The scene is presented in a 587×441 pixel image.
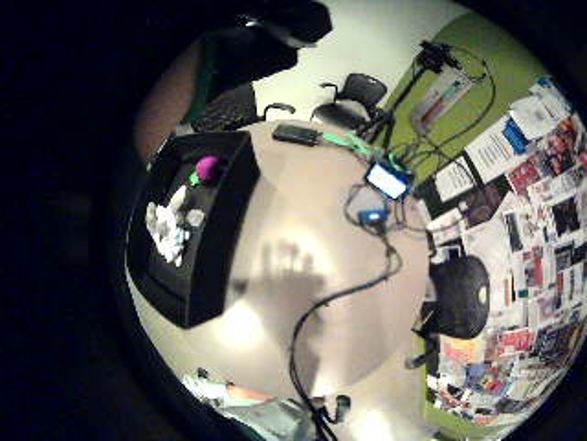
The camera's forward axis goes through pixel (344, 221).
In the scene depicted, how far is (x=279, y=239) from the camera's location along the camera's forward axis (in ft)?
1.092

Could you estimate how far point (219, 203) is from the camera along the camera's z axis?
19.9cm

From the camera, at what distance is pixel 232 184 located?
233 mm

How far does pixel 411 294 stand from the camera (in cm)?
38.6

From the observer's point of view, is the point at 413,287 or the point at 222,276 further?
the point at 413,287

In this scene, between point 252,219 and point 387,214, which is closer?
point 252,219

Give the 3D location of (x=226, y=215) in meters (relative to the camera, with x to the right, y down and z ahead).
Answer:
(-0.231, -0.012, 0.236)

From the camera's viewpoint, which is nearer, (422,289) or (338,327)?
(338,327)

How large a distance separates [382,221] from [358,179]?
0.540ft

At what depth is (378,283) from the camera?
0.373 m

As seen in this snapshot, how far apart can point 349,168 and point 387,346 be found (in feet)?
1.847

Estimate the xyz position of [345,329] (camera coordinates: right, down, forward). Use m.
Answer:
(0.004, 0.256, 0.299)

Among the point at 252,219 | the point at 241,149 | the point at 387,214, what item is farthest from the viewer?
the point at 387,214

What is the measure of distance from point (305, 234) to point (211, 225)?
0.708 feet

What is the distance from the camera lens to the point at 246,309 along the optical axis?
0.248 m

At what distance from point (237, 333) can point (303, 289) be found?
0.201 m

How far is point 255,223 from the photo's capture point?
12.90 inches

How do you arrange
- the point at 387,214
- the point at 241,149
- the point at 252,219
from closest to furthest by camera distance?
1. the point at 241,149
2. the point at 252,219
3. the point at 387,214

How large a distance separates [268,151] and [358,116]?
135.7cm

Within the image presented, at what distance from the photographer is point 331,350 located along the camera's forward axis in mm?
268

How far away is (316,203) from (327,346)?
368 millimetres

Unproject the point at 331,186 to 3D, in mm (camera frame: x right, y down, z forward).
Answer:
(-39, -106, 438)

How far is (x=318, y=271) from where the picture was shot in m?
0.336
